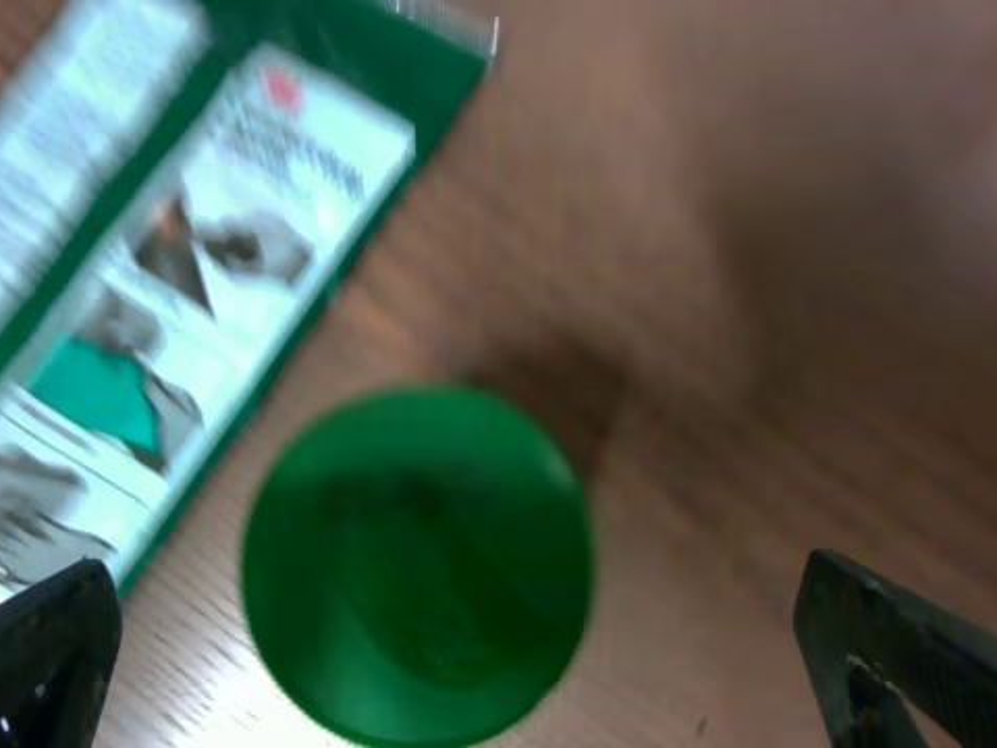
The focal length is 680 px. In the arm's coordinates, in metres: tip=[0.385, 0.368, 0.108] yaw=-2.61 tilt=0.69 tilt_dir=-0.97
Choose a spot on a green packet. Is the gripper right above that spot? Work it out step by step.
Green packet: pixel (32, 370)
Where the gripper would land: (452, 603)
Offset right in the image ≈ -0.130 m
Offset up in the image ≈ 0.060 m
Image right, in the arm's axes = (cos(yaw), sin(yaw)) = (cos(-2.61), sin(-2.61)) = (-0.862, -0.507)
Image up, in the arm's axes = (-sin(yaw), cos(yaw)) = (0.507, -0.862)
Move = offset right × image right + offset up × image up = -0.130 × (-0.862, -0.507) + 0.060 × (0.507, -0.862) = (0.142, 0.014) m
Target = tip + move = (0.385, 0.368) + (0.142, 0.014) = (0.527, 0.382) m
Length of the move = √(0.142² + 0.014²) = 0.143 m
Lined up (within 0.02 m)? 0.143 ≥ 0.02, so no
